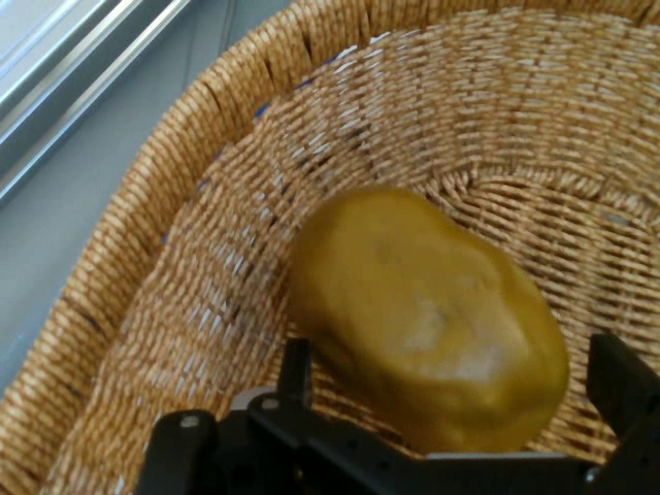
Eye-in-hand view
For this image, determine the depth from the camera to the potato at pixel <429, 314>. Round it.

17 cm

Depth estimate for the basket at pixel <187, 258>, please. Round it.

20 cm

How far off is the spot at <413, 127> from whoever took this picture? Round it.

24 cm

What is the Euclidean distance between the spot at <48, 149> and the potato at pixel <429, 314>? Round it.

27 cm

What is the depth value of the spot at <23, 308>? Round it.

46 cm

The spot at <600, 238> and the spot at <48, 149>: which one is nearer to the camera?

the spot at <600, 238>

